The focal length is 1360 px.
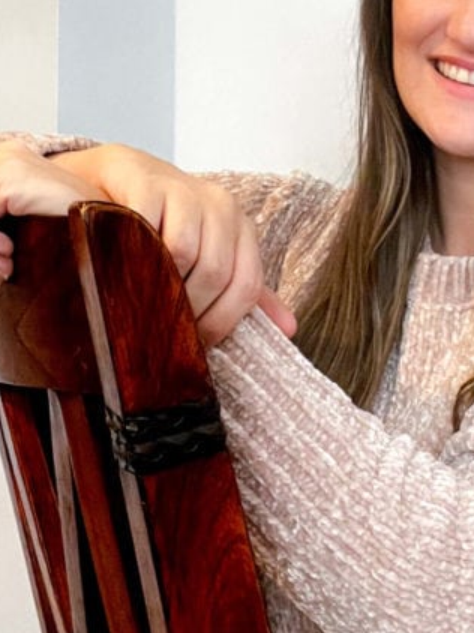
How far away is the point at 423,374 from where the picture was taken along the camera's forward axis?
1.11m

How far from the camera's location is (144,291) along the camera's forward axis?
611 millimetres

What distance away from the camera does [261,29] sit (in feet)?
6.59

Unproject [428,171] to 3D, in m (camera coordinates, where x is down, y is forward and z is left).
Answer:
(-0.13, 1.24, -0.18)

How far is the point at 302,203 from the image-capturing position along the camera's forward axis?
1.34 meters

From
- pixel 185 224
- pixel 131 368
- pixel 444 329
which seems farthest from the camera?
pixel 444 329

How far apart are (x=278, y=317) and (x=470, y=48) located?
34cm

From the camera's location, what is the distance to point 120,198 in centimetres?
81

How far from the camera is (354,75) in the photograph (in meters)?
1.88

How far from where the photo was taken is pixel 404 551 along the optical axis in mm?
783

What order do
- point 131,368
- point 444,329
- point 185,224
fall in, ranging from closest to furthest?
point 131,368, point 185,224, point 444,329

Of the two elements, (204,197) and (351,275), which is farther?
(351,275)

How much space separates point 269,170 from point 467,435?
1.19 m

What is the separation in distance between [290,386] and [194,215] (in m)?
0.12

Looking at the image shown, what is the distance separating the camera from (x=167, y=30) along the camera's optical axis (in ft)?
6.86

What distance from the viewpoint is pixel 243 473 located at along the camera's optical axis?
2.66 ft

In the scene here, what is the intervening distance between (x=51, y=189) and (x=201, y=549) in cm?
24

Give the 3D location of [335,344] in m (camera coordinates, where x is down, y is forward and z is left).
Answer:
(0.02, 1.16, -0.08)

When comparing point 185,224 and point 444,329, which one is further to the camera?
point 444,329

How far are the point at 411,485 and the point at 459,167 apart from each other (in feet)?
1.54

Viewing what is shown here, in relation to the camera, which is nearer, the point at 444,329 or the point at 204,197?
the point at 204,197

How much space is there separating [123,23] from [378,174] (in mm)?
907

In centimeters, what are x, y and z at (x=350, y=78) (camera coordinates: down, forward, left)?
(-34, 191, -16)
